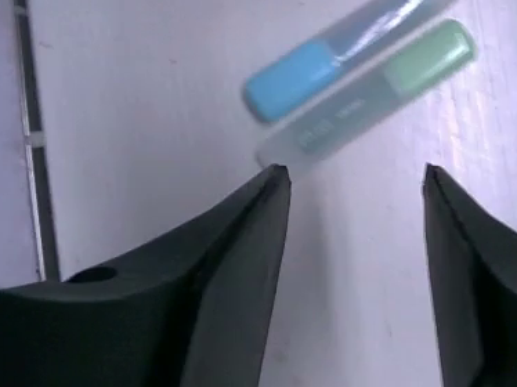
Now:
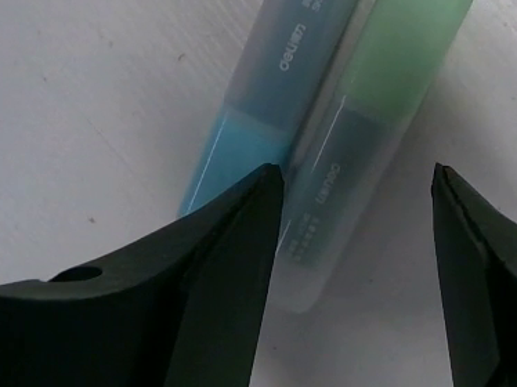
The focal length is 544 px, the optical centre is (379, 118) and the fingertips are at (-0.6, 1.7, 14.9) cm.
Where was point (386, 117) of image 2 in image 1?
[400, 90]
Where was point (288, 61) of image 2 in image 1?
[368, 30]
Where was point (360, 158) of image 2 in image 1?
[374, 104]
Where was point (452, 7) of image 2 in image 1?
[457, 57]
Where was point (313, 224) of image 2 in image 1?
[327, 128]
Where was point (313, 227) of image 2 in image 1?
[326, 130]
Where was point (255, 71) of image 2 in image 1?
[346, 25]
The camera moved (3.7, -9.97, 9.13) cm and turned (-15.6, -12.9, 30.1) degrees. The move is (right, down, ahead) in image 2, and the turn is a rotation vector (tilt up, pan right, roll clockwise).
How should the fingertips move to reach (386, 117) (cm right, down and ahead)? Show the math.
Same point in image 1: (400, 90)
Lens distortion: small
Without the rotation = (400, 90) rotated by (15.6, 12.9, -30.1) degrees = (466, -102)
Parallax in y = -102 - 117 = -219 px
Pixels from centre = -102 - 118 = -220 px
Depth = (focal length * move down - pixels from centre * move ahead) / parallax = (544 * (-9.97) - (-220) * 9.13) / (-219) = (-5423.68 - (-2008.6)) / (-219) = -3415.08 / (-219) = 15.6 cm
Right of the camera = (x - centre x) * depth / focal length = (386 - 379) * 15.6 / 544 = 0.2 cm
Down from the camera = (y - centre y) * depth / focal length = (117 - 118) * 15.6 / 544 = 0.0 cm
Offset = (right, down, depth) - fingertips = (0.2, 0.0, 15.6) - (-0.6, 1.7, 14.9) = (0.8, -1.7, 0.7) cm
If I closed now, would that point be between the fingertips? no
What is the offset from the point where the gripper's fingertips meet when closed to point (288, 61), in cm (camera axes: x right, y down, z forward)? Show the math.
Same point in image 1: (368, 30)
Lens distortion: small
Without the rotation = (368, 30) rotated by (15.6, 12.9, -30.1) degrees = (403, -142)
Parallax in y = -142 - 61 = -203 px
Pixels from centre = -142 - 118 = -260 px
Depth = (focal length * move down - pixels from centre * move ahead) / parallax = (544 * (-9.97) - (-260) * 9.13) / (-203) = (-5423.68 - (-2373.8)) / (-203) = -3049.88 / (-203) = 15.0 cm
Right of the camera = (x - centre x) * depth / focal length = (288 - 379) * 15.0 / 544 = -2.5 cm
Down from the camera = (y - centre y) * depth / focal length = (61 - 118) * 15.0 / 544 = -1.6 cm
Offset = (right, down, depth) - fingertips = (-2.5, -1.6, 15.0) - (-0.6, 1.7, 14.9) = (-1.9, -3.3, 0.1) cm
If I closed now, would that point be between the fingertips? no
